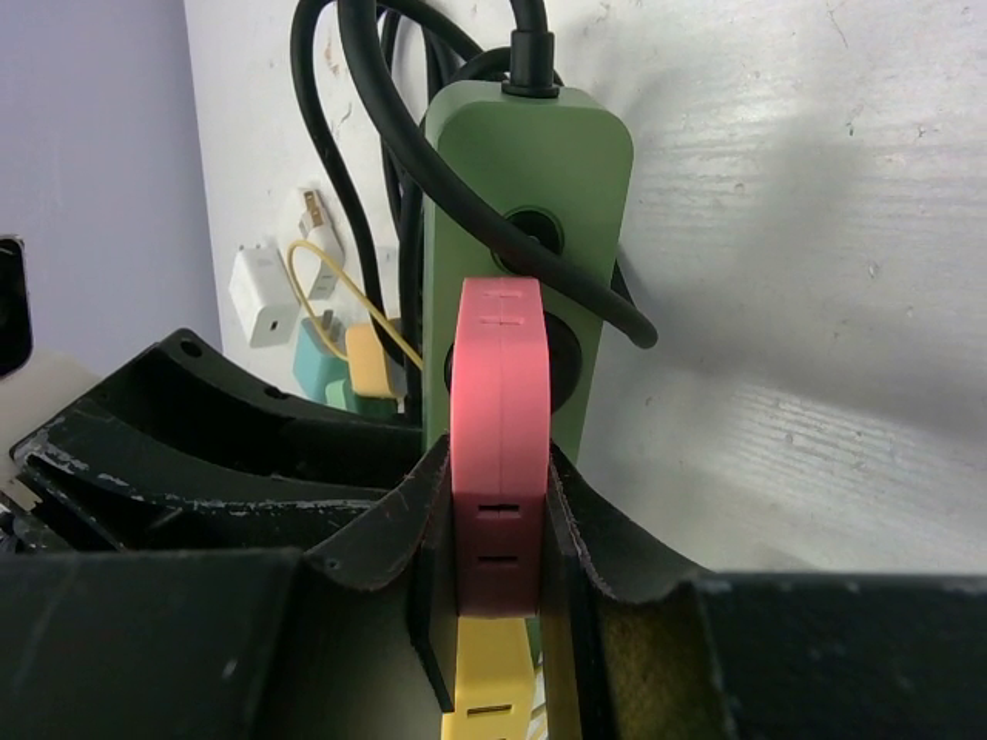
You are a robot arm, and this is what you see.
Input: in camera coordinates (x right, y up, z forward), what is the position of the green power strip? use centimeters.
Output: [1.0, 5.1, 14.1]
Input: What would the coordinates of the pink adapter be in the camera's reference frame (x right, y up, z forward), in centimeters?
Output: [-0.1, -0.2, 10.1]
